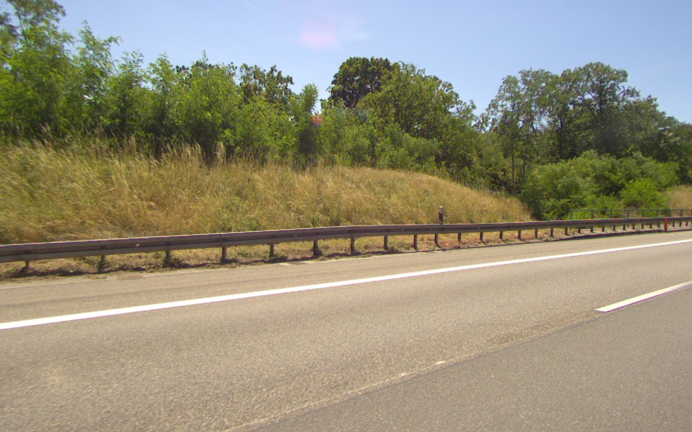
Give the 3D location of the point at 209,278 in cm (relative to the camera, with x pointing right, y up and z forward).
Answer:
(-263, -115, 930)

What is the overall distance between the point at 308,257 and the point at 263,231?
1.39 metres

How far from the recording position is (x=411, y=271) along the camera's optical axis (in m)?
10.9

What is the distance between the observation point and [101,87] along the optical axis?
15.2 metres

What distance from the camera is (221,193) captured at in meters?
13.5

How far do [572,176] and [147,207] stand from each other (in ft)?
154

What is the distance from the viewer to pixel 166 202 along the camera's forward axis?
13.2 metres

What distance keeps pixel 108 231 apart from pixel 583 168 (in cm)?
5759

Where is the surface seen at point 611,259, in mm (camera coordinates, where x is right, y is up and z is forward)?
(6988, -1104, 13583)

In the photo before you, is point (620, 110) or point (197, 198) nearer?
point (197, 198)

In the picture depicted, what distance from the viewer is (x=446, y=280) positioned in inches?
372

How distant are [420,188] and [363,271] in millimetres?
11238

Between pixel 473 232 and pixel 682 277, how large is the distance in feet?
31.4

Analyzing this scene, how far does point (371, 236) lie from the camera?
16378 millimetres

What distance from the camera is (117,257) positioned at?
10.1 meters

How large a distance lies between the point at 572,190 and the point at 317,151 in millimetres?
38211

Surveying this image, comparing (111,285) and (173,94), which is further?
(173,94)

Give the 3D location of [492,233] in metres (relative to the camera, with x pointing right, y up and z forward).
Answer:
(5.75, -0.64, 19.97)

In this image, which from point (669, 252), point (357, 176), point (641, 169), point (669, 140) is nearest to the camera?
point (669, 252)

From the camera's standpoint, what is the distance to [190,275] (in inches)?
380

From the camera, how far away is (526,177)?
46.6 metres

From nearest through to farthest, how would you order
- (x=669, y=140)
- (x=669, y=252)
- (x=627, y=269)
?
(x=627, y=269)
(x=669, y=252)
(x=669, y=140)

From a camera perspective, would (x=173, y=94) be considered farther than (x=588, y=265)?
Yes
